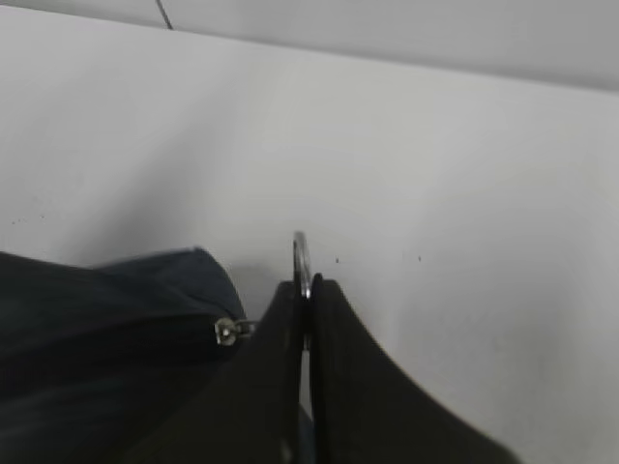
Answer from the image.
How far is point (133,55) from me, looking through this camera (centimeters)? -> 46.5 centimeters
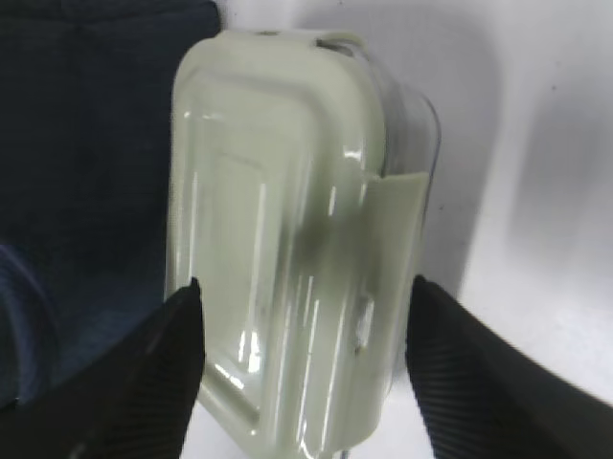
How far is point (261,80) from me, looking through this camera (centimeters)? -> 13.7 centimeters
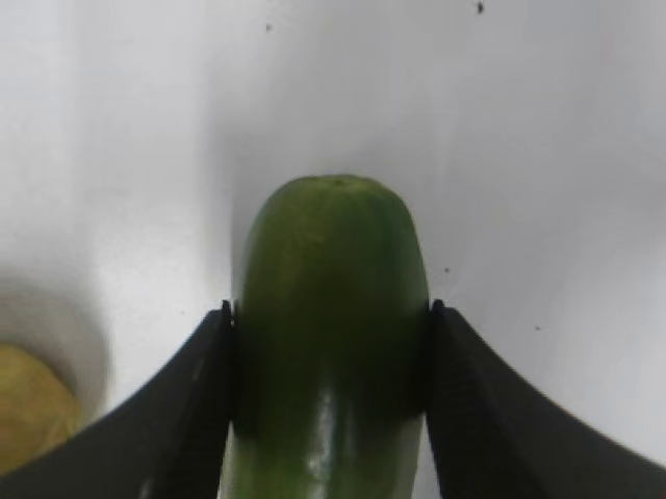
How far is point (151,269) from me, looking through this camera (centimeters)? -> 13.7 centimeters
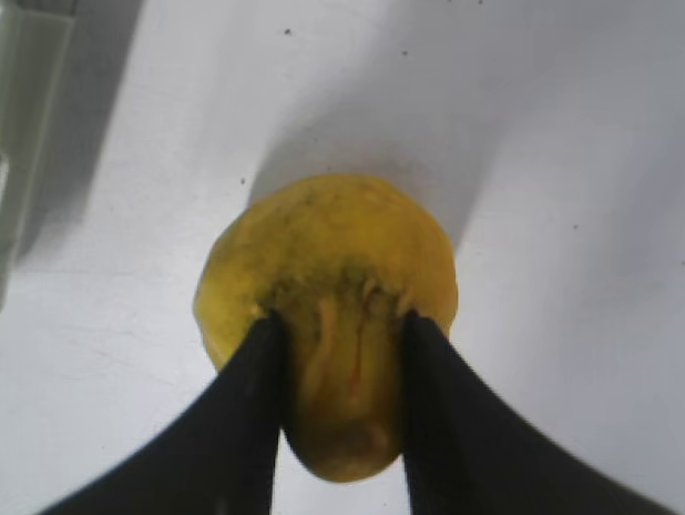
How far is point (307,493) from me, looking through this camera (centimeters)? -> 21.3 centimeters
